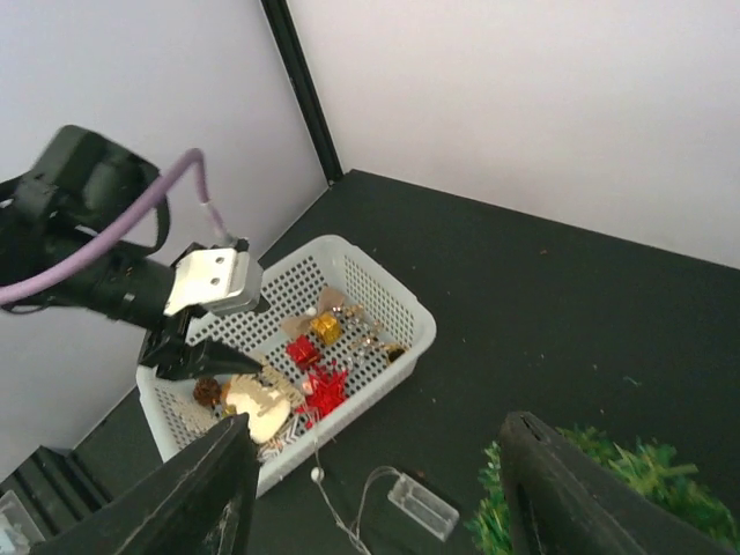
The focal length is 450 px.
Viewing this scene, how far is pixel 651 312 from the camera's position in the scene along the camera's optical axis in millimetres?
604

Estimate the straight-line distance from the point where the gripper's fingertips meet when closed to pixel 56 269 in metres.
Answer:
0.271

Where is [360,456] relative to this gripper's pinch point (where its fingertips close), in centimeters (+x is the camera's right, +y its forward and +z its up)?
(-0.9, 47.8, -19.2)

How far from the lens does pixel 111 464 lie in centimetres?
65.8

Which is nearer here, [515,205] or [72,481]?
[72,481]

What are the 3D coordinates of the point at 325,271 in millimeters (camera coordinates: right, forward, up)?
(-63, 718, 12)

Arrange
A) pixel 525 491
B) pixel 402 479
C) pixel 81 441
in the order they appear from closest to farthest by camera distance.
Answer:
pixel 525 491, pixel 402 479, pixel 81 441

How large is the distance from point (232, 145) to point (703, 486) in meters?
0.808

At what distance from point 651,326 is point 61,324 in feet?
2.712

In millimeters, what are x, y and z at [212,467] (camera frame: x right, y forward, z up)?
(-24, 70, -30)

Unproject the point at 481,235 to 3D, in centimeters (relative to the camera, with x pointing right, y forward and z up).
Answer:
(19.7, 76.7, 7.4)

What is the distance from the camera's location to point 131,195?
342 mm

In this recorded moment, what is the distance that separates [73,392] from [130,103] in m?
0.452

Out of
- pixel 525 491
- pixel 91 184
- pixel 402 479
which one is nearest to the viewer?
pixel 525 491

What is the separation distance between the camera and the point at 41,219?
11.82 inches

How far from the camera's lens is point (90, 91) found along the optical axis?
23.31 inches

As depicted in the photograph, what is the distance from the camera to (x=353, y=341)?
0.675 metres

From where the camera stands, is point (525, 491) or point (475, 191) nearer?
point (525, 491)

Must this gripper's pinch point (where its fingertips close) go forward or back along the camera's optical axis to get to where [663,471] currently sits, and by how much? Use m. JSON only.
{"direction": "forward", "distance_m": 0.161}

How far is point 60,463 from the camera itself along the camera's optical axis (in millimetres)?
675

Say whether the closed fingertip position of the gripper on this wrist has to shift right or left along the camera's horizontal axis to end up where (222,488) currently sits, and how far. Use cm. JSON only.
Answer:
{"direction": "left", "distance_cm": 2.7}

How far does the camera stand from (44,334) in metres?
0.644

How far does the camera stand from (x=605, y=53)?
0.521m

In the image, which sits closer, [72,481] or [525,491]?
[525,491]

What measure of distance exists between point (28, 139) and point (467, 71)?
0.585m

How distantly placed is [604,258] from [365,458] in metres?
0.455

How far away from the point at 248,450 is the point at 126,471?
0.684 m
